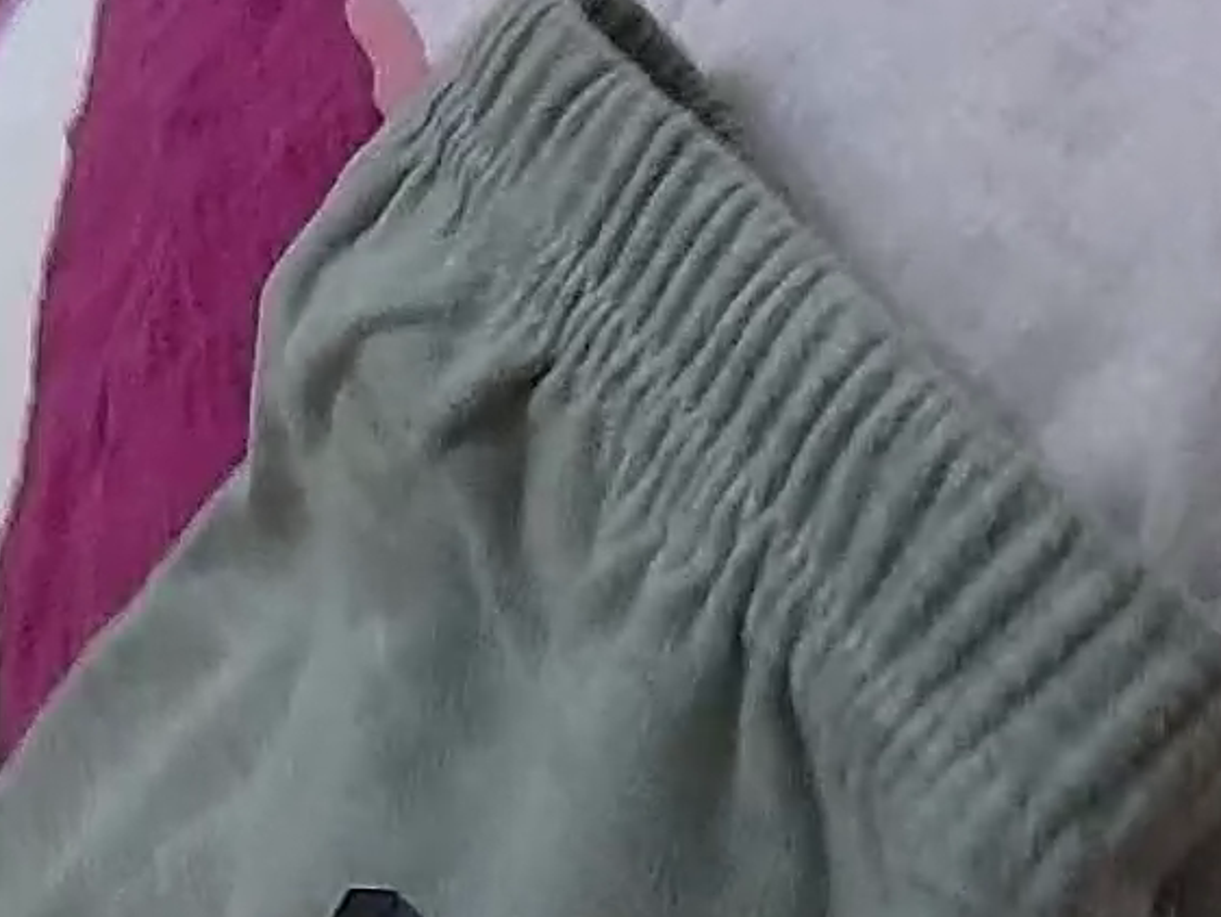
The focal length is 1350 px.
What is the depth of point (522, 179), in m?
0.13
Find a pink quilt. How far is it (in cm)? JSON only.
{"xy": [55, 309], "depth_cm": 38.7}
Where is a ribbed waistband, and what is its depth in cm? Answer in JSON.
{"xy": [1046, 711], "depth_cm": 8.4}
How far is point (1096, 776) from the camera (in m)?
0.08
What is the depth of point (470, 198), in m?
0.13
